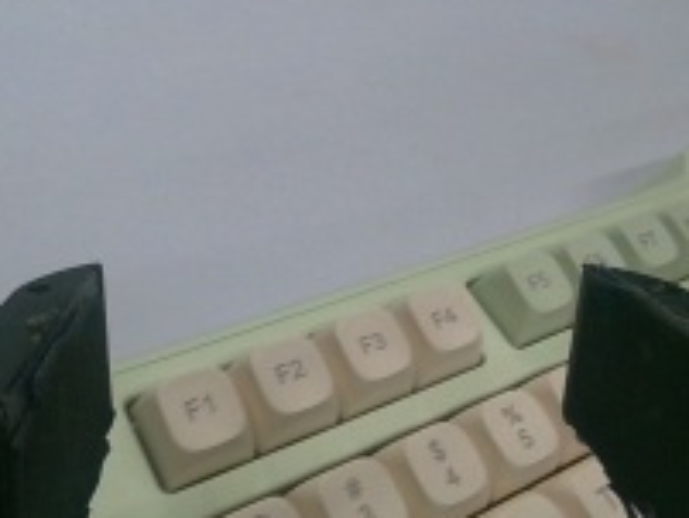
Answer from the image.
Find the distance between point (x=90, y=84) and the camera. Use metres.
~0.247 metres.
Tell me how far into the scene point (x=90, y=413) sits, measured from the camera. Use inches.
~3.4 inches.
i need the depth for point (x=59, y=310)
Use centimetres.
~8.3 centimetres.
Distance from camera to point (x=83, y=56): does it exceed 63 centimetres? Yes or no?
No.
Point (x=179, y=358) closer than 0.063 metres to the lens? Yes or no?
No.
